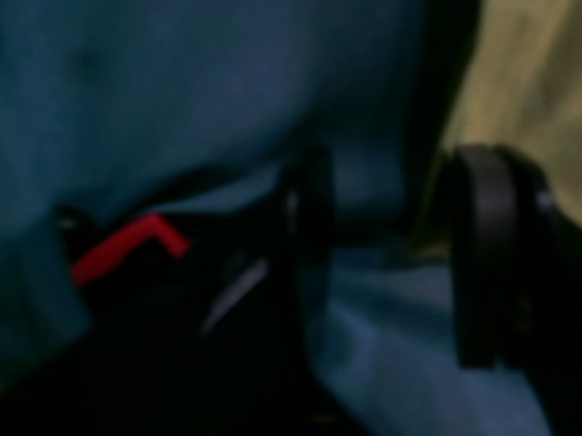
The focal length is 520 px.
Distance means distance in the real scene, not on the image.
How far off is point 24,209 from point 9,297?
1.7cm

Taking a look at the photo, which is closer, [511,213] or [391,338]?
[511,213]

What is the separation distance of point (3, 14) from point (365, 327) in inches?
3.84

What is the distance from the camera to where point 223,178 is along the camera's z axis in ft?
0.40

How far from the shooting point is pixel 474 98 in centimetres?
11.3

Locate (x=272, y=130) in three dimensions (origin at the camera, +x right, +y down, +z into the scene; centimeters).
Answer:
(-0.3, -1.9, 11.5)

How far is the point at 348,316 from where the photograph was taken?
0.13 m

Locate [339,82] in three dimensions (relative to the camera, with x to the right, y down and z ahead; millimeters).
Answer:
(11, -29, 114)

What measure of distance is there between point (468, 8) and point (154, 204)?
81 millimetres

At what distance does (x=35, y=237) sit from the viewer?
4.33 inches

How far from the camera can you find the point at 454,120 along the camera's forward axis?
0.373 feet

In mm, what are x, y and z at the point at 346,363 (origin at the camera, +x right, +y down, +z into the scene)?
(13, 34, 122)

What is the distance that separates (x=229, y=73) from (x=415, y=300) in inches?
2.73

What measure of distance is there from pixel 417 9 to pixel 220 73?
0.04m

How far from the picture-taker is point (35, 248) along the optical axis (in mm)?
110

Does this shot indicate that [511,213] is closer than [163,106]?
Yes

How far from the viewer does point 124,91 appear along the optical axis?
114mm

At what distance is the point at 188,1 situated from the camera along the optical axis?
0.11 m

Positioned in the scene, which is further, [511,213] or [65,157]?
[65,157]

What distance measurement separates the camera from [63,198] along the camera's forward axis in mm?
119

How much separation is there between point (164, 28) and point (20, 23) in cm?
2.6
